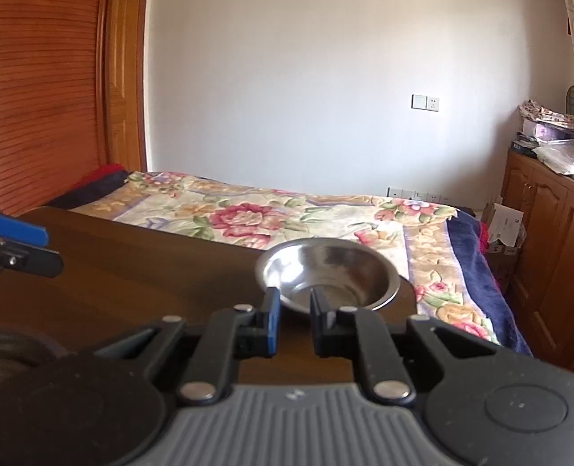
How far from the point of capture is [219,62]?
1.888 meters

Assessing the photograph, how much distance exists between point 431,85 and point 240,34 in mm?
1215

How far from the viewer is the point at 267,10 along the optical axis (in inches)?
66.15

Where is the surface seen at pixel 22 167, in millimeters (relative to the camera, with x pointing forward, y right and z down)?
(846, -915, -210)

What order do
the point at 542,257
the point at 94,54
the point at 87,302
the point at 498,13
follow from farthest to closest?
the point at 498,13 > the point at 542,257 > the point at 94,54 > the point at 87,302

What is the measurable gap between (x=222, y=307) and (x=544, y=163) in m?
1.627

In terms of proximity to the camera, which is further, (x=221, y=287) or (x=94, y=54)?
(x=94, y=54)

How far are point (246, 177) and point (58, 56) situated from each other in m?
1.450

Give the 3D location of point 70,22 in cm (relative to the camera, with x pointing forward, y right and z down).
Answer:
(85.2, -83.4, -78.1)

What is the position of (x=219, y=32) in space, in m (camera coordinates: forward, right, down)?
(1.805, -0.449, -1.283)

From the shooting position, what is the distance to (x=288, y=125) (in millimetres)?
1952

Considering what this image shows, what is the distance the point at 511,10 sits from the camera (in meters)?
1.264

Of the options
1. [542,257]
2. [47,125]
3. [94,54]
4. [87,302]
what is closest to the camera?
[87,302]

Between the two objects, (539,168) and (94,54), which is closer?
(94,54)

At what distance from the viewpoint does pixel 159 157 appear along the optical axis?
2.282 meters

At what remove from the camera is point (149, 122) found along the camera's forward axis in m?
2.189

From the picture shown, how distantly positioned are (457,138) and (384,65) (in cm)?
60.9

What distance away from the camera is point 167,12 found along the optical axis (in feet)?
5.940

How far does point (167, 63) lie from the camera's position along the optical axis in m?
1.969

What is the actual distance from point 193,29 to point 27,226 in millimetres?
2179

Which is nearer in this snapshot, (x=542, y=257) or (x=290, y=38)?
(x=542, y=257)

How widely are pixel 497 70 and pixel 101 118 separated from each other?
2.092 m

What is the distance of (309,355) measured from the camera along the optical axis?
0.810 feet
